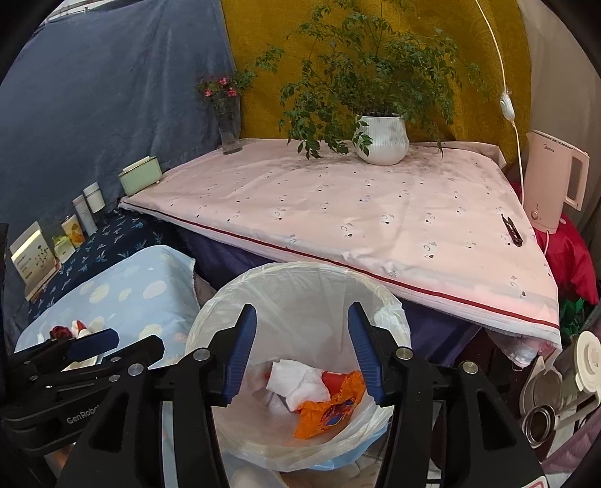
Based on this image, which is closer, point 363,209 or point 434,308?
point 434,308

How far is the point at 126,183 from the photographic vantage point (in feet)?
2.380

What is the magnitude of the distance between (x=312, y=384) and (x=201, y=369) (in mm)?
347

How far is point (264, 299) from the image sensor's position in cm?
34.4

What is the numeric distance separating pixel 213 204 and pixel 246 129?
839 millimetres

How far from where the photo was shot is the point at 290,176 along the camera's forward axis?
0.578m

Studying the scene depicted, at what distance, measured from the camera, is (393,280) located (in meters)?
0.263

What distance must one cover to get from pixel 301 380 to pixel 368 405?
0.230 meters

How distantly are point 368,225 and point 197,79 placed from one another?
1170mm

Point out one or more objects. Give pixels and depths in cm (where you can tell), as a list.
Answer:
- flower vase (229,128): 98.7 cm
- white-lined trash bin (210,319): 27.8 cm
- potted plant (381,139): 52.1 cm
- white paper towel (297,383): 36.3 cm
- pink kettle (554,176)
- pink table (376,210): 38.5 cm

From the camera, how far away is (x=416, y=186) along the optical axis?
450mm

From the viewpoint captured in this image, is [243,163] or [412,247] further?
[243,163]

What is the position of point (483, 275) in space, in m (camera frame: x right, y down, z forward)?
(0.226, 0.029, 0.224)

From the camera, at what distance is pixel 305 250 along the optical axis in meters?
0.326

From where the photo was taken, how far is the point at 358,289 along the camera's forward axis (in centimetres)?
29.3

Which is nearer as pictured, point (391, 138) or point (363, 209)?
point (363, 209)

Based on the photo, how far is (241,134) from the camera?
44.51 inches

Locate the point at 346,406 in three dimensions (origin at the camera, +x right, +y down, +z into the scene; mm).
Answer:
(66, 231, 290)
